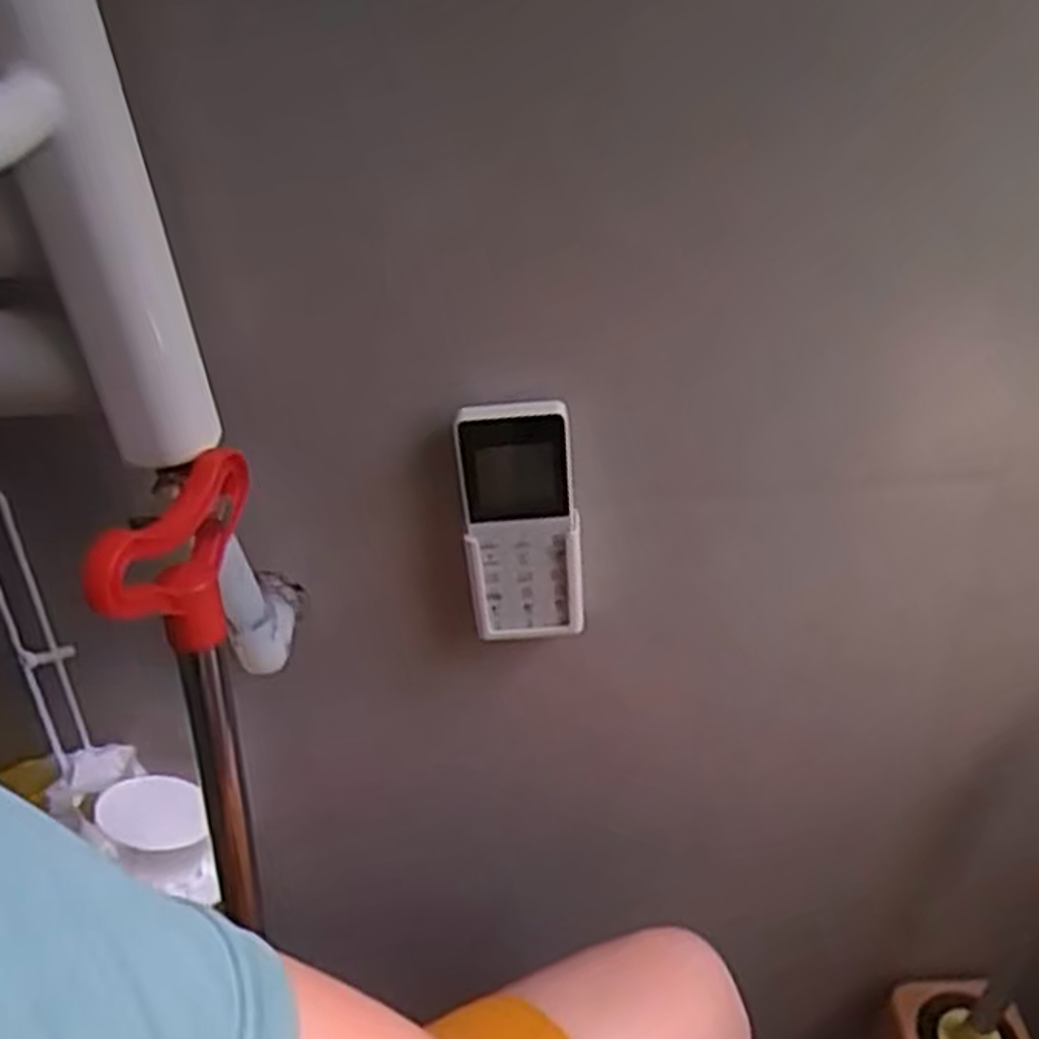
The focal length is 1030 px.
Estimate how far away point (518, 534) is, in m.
0.519
